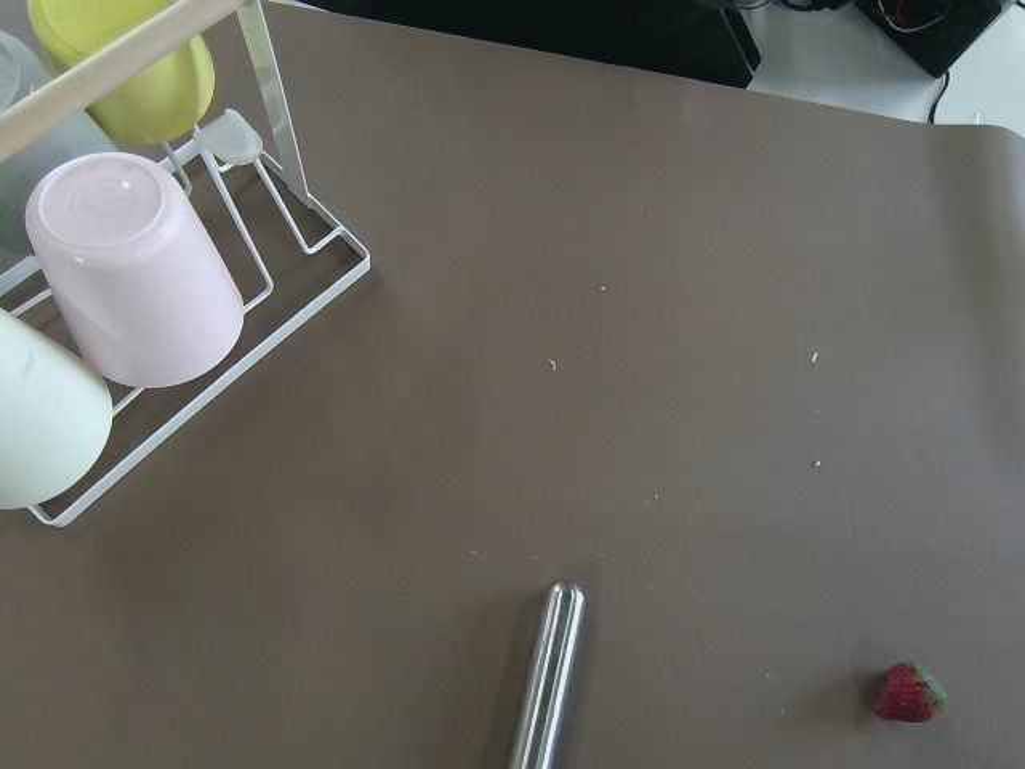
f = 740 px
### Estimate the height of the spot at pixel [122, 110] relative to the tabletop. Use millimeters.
109

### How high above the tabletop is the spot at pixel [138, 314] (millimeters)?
135

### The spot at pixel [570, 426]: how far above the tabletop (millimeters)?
0

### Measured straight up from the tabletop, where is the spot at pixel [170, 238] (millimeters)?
156

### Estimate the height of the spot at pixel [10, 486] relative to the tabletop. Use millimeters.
107

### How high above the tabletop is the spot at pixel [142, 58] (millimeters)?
171

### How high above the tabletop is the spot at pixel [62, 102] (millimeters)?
172

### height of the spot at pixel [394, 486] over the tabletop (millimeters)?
0

